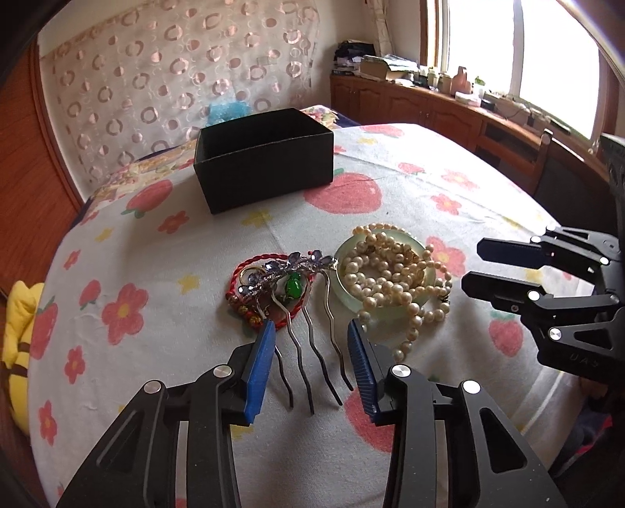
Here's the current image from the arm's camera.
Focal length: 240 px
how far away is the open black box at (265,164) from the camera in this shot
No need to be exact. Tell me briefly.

The range from the camera to the open black box at (265,164) is 20 centimeters.

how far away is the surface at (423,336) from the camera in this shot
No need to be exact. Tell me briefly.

The range from the camera to the surface at (423,336) is 13 centimeters.

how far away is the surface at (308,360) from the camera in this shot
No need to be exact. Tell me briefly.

The range from the camera to the surface at (308,360) is 13 centimeters.

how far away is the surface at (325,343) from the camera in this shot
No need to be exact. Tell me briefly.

The range from the camera to the surface at (325,343) is 13 centimeters.

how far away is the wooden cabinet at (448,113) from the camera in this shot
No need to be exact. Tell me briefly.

The range from the camera to the wooden cabinet at (448,113) is 99 centimeters.

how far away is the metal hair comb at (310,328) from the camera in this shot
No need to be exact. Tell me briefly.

The range from the camera to the metal hair comb at (310,328) is 14 centimeters.

